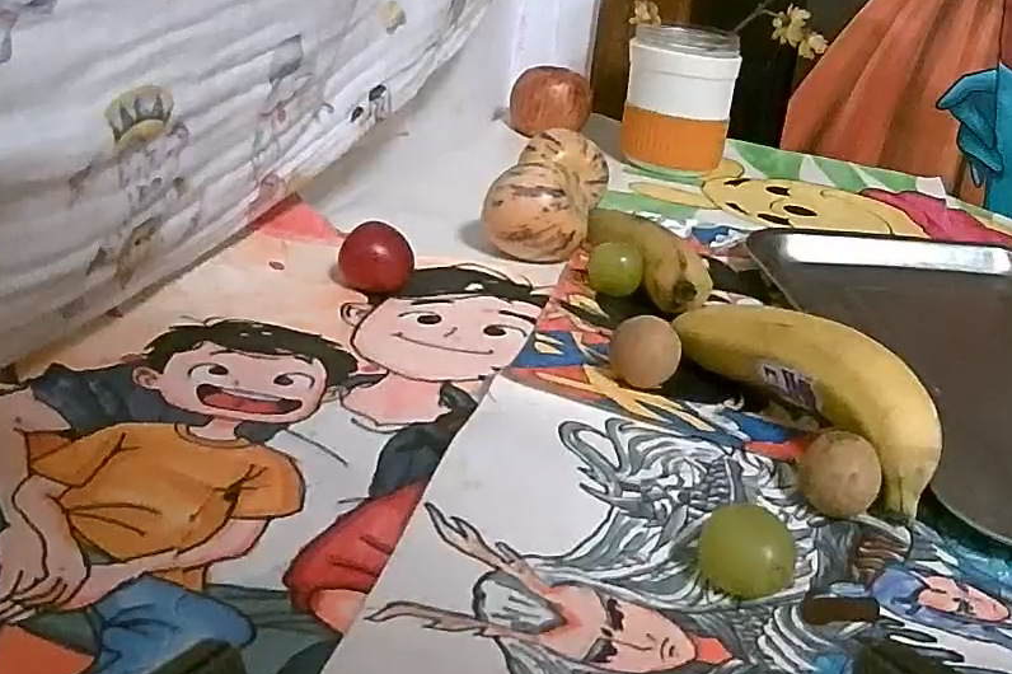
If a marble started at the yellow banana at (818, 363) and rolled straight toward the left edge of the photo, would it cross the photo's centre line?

yes

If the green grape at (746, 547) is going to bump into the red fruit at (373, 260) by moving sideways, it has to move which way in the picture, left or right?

left

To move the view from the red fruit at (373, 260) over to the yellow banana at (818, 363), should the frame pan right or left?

right

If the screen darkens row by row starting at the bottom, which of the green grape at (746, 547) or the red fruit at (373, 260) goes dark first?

the green grape

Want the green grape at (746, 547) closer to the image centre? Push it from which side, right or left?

right

